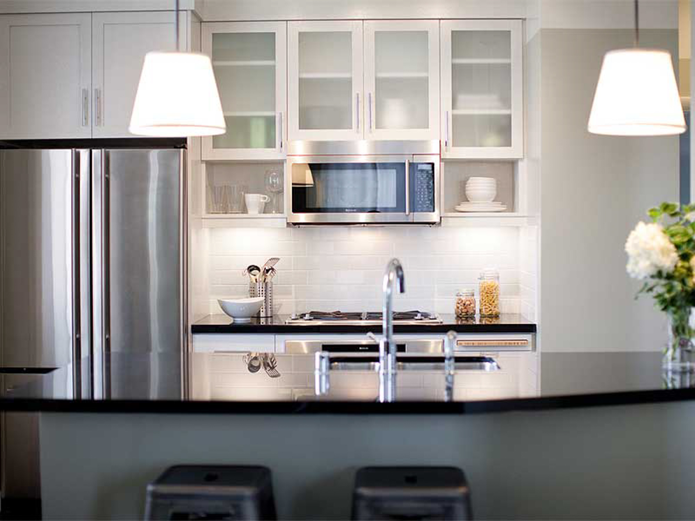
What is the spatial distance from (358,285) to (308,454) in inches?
99.6

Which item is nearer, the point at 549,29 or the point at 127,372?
the point at 127,372

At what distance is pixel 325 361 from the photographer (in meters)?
2.79

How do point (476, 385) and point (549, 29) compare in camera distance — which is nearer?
point (476, 385)

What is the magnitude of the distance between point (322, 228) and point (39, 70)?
5.86 feet

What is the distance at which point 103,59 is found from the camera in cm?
439

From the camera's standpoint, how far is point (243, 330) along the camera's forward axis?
4.37 m

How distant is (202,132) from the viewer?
2.66 metres

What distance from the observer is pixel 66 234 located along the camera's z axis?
14.0 feet

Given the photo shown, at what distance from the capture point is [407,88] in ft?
15.2

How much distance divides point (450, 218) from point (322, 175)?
757 millimetres

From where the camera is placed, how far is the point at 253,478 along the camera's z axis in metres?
2.27

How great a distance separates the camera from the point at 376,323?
4395 millimetres

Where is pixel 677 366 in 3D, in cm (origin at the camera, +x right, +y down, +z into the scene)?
(106, 34, 268)

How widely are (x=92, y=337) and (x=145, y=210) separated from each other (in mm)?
710

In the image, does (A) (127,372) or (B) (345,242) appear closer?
(A) (127,372)

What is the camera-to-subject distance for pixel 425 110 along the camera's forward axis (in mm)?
4641

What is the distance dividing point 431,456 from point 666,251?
0.95 metres

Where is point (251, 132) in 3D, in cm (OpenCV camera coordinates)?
(-54, -72, 466)

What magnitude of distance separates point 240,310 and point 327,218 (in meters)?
0.70

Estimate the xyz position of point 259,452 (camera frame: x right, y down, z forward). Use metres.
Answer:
(-0.27, 0.58, 2.50)
